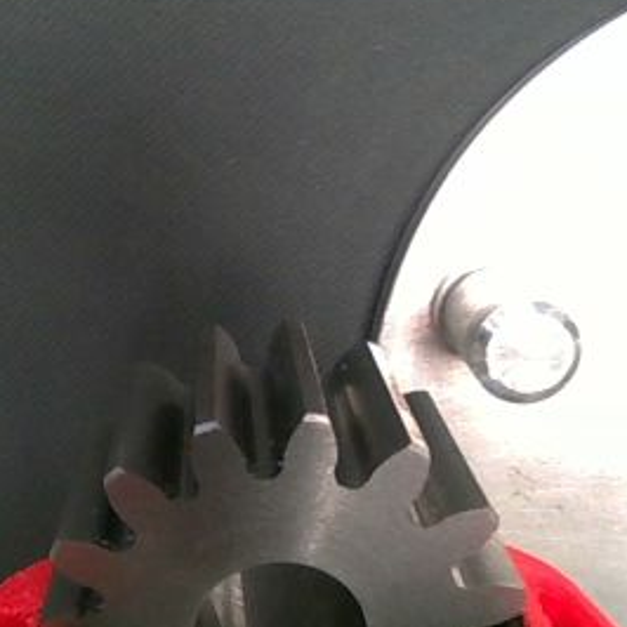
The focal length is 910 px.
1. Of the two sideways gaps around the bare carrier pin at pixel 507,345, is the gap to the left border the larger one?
Yes.
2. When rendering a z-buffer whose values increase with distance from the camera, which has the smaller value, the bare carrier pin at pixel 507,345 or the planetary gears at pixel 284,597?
The planetary gears.
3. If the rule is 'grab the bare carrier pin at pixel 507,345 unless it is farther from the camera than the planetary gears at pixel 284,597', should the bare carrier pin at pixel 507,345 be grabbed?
No.
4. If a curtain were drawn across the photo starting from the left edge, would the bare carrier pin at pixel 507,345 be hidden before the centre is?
No.
